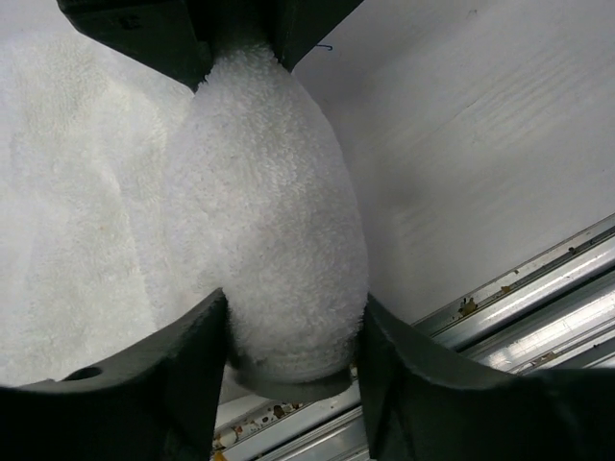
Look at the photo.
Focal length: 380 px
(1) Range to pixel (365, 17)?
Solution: 17.3 centimeters
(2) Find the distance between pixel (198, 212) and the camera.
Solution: 12.4 centimeters
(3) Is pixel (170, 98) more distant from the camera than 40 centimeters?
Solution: no
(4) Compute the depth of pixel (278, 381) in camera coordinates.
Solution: 11.7 centimeters
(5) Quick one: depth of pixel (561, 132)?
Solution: 14.0 centimeters
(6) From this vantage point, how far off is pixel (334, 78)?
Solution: 17.6 centimeters
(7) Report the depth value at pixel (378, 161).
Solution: 16.5 centimeters
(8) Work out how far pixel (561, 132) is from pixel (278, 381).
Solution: 13.7 centimeters
